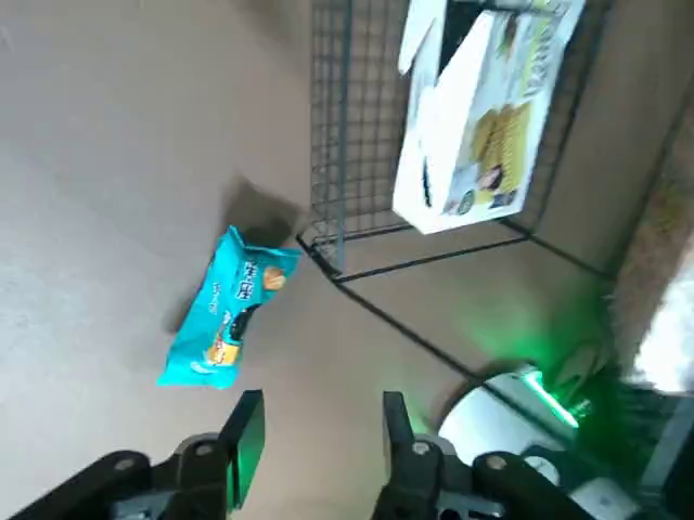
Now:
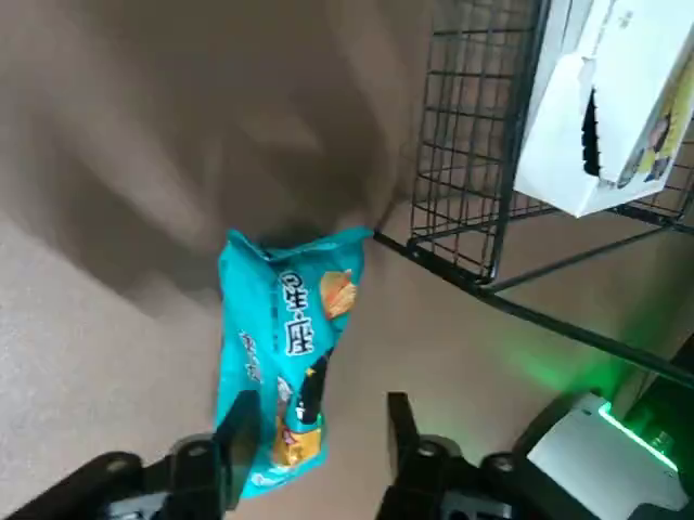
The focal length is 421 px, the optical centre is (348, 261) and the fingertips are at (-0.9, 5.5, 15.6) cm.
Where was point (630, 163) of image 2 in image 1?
[454, 201]
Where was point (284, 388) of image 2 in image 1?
[227, 316]
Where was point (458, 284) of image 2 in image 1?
[327, 275]
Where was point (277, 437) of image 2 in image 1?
[213, 344]
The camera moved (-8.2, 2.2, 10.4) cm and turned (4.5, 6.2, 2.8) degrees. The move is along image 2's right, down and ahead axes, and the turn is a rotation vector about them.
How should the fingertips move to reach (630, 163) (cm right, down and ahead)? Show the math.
Same point in image 1: (454, 201)
Lens distortion: small
Corrected for the turn = (454, 201) rotated by (-4.5, -6.2, -2.8) degrees = (404, 231)
Disparity in x = 404 − 630 = -226 px
Pixels from centre = 404 − 348 = 56 px
Depth = (focal length × move right − pixels from centre × move ahead) / disparity = (421 × (-8.2) − 56 × 10.4) / (-226) = (-3452.2 − 582.4) / (-226) = -4034.6 / (-226) = 17.9 cm
Right of the camera ≈ 12.2 cm
Down from the camera ≈ -4.2 cm
From the fingertips = (right, down, depth) − fingertips = (12.2, -4.2, 17.9) − (-0.9, 5.5, 15.6) = (13.1, -9.7, 2.3) cm
Between the fingers? no
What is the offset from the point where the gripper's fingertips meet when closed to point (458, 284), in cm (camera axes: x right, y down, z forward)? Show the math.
Same point in image 1: (327, 275)
Lens distortion: small
Corrected for the turn = (327, 275) rotated by (-4.5, -6.2, -2.8) degrees = (282, 311)
Disparity in x = 282 − 458 = -176 px
Pixels from centre = 282 − 348 = -66 px
Depth = (focal length × move right − pixels from centre × move ahead) / disparity = (421 × (-8.2) − (-66) × 10.4) / (-176) = (-3452.2 − (-686.4)) / (-176) = -2765.8 / (-176) = 15.7 cm
Right of the camera = (x − centre x) × depth / focal length = (458 − 348) × 15.7 / 421 = 4.1 cm
Down from the camera = (y − centre y) × depth / focal length = (284 − 261) × 15.7 / 421 = 0.9 cm
From the fingertips = (right, down, depth) − fingertips = (4.1, 0.9, 15.7) − (-0.9, 5.5, 15.6) = (5.0, -4.6, 0.1) cm
Between the fingers? no
